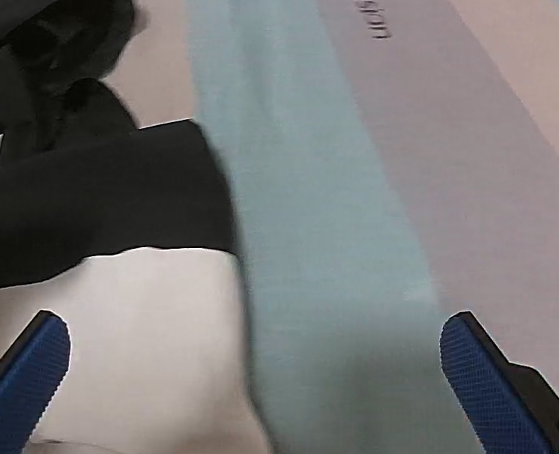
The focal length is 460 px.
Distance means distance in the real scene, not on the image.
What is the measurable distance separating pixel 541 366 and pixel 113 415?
0.852 ft

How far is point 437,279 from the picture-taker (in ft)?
0.940

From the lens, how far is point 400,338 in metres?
0.270

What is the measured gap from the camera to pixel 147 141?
309 millimetres

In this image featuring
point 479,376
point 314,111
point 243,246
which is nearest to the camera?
point 479,376

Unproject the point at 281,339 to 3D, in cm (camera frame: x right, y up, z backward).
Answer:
(0.1, -6.9, -27.6)

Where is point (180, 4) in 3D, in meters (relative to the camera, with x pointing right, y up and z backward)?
(-0.105, 0.235, -0.440)

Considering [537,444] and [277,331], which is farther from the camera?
[277,331]

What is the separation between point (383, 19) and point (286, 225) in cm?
24.7

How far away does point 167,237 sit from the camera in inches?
11.36

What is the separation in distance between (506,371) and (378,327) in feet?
0.635

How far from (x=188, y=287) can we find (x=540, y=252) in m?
0.236

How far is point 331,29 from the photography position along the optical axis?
41.4 centimetres

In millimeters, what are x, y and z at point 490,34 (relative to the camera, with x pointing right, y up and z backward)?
(213, 187, -395)

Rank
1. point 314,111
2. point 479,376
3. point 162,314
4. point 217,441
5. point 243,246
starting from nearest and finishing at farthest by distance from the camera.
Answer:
point 479,376
point 217,441
point 162,314
point 243,246
point 314,111

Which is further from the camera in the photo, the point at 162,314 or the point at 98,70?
the point at 98,70

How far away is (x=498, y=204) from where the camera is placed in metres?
0.307

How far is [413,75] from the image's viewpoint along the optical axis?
0.380 m

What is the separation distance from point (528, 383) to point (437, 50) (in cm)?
38.0

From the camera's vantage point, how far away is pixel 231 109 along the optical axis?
1.216ft

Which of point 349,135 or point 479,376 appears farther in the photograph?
point 349,135

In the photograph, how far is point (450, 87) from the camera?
369 mm

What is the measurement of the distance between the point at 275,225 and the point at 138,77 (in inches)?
8.12
